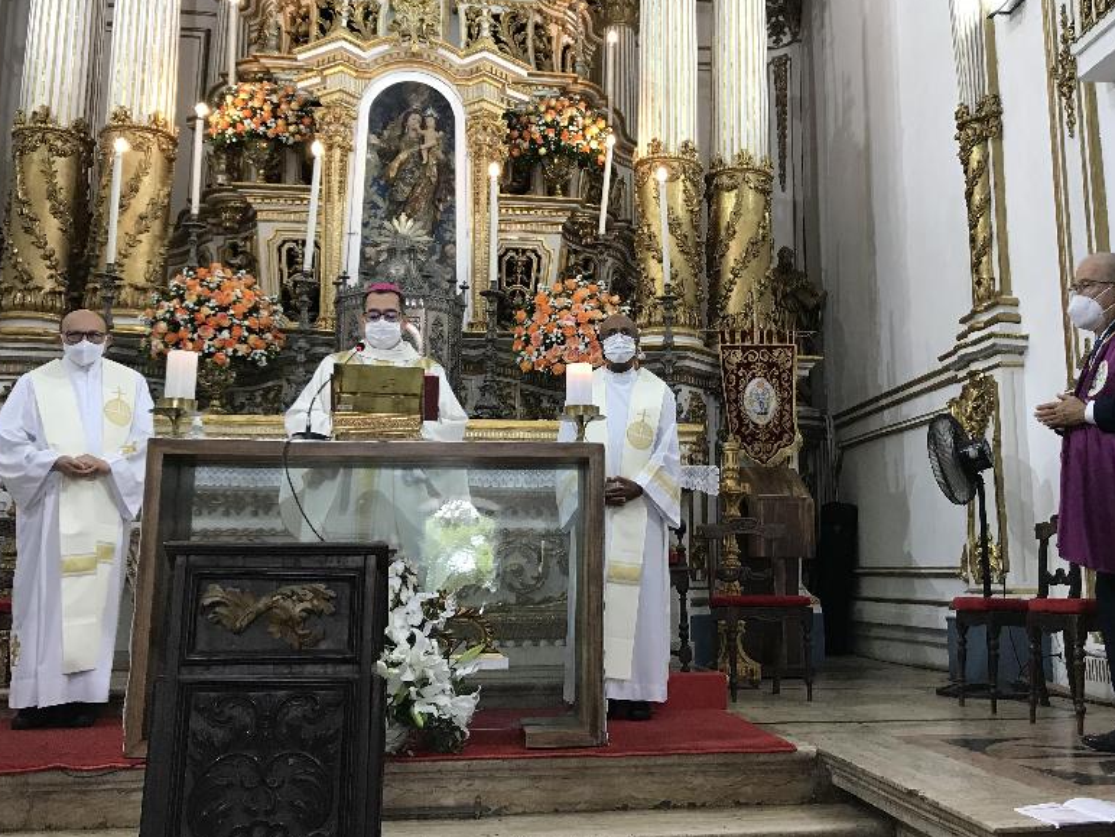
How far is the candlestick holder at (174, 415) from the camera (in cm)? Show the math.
Opposite edges: (153, 412), (196, 412)
Physical size: about 15.1 cm
Size in the image = 196 - 153 = 43 px
Focal length: about 1190 px
Depth = focal length * physical size / size in the image = 1190 * 15.1 / 43 = 417.9 cm
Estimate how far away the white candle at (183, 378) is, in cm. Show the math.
Opposite edges: (183, 349), (179, 399)
Physical size: about 17.9 cm
Size in the image = sqrt((183 - 179)^2 + (399 - 349)^2) = 50 px
Depth = focal length * physical size / size in the image = 1190 * 17.9 / 50 = 426.0 cm
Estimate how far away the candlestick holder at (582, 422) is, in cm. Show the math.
Opposite edges: (564, 418), (605, 418)
Physical size: about 15.4 cm
Size in the image = 605 - 564 = 41 px
Depth = focal length * physical size / size in the image = 1190 * 15.4 / 41 = 447.0 cm
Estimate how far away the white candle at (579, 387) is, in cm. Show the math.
Opposite edges: (579, 362), (579, 406)
Physical size: about 16.8 cm
Size in the image = 406 - 362 = 44 px
Depth = focal length * physical size / size in the image = 1190 * 16.8 / 44 = 454.4 cm
